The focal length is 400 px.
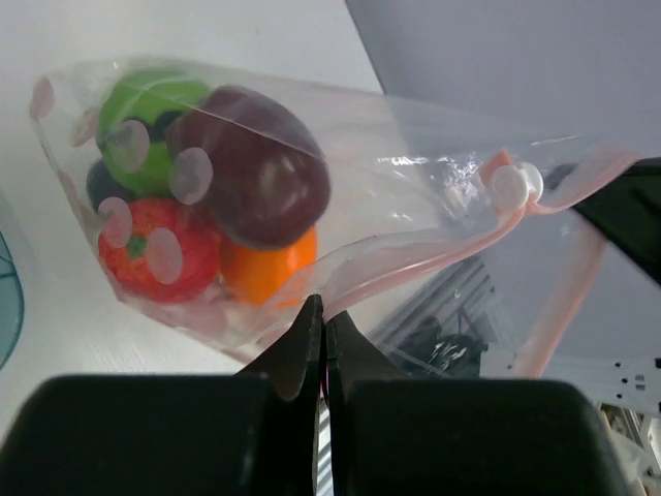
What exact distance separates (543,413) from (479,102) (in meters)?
0.776

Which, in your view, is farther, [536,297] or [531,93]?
[536,297]

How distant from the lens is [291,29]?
623 mm

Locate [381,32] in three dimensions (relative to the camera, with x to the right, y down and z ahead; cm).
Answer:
(9.6, -42.4, 77.4)

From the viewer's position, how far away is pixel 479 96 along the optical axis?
708mm

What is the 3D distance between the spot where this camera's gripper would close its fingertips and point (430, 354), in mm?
557

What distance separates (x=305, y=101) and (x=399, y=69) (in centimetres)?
28.4

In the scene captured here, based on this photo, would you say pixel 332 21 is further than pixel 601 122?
Yes

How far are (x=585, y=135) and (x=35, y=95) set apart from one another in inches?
28.74

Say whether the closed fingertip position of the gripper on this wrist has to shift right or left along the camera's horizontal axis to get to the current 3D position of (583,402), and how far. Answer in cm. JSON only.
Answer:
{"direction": "right", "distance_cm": 2.2}

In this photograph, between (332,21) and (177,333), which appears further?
(332,21)

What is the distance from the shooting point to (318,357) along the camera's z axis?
91 millimetres

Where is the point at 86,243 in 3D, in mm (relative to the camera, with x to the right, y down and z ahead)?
(-252, -9, 409)

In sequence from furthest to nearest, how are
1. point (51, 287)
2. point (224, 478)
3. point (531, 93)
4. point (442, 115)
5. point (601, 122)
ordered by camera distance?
point (442, 115) > point (531, 93) > point (601, 122) > point (51, 287) > point (224, 478)

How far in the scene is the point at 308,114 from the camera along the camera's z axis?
0.593m

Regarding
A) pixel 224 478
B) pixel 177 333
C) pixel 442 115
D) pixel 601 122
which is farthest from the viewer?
pixel 442 115

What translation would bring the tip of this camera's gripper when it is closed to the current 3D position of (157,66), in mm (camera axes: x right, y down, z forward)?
(-209, -243, 333)

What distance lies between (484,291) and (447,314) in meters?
0.138

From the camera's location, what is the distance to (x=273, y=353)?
0.294ft

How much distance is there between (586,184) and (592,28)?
0.531 metres

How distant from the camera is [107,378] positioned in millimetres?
34

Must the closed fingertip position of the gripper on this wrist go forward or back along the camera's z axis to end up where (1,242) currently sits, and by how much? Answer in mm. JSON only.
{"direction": "forward", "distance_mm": 160}

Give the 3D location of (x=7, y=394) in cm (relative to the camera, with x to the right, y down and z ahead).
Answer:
(-28.8, 12.7, 35.4)

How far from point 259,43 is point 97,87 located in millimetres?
244

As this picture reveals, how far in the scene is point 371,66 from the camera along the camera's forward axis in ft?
2.382

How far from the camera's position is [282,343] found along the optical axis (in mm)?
97

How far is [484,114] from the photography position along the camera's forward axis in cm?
71.6
